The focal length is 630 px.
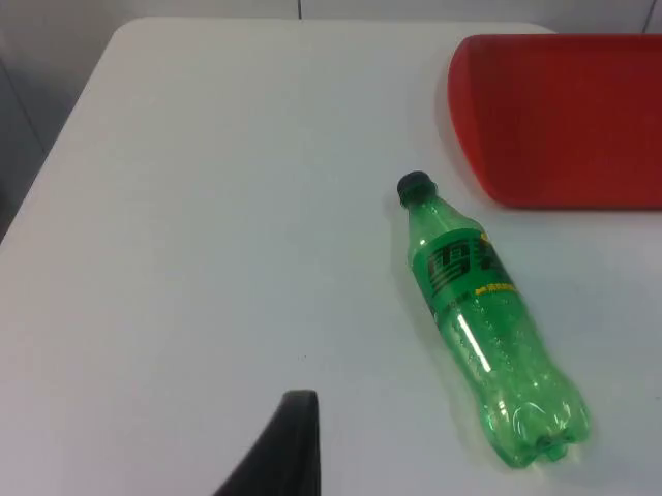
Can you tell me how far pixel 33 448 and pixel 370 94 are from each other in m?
0.44

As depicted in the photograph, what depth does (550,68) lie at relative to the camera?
2.182ft

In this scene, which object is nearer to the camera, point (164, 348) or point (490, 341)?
point (490, 341)

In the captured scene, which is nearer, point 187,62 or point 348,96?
point 348,96

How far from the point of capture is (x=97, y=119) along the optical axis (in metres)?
0.63

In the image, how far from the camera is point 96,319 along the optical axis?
1.557ft

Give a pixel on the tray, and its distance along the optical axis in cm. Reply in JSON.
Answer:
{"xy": [570, 113], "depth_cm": 61.6}

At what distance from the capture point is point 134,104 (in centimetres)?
64.6

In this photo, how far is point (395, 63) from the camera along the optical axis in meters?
0.69

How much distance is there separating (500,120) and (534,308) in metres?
0.22

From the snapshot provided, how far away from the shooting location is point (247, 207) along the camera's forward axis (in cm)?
54.9

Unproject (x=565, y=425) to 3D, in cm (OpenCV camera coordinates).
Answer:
(13.4, 9.7, 37.3)

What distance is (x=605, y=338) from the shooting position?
0.46 metres

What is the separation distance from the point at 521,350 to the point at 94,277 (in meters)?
0.33

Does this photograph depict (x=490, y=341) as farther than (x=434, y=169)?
No

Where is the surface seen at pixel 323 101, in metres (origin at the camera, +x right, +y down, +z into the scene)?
(-0.012, -0.160, 0.644)

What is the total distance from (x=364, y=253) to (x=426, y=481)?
188mm

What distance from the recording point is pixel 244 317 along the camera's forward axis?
0.47m
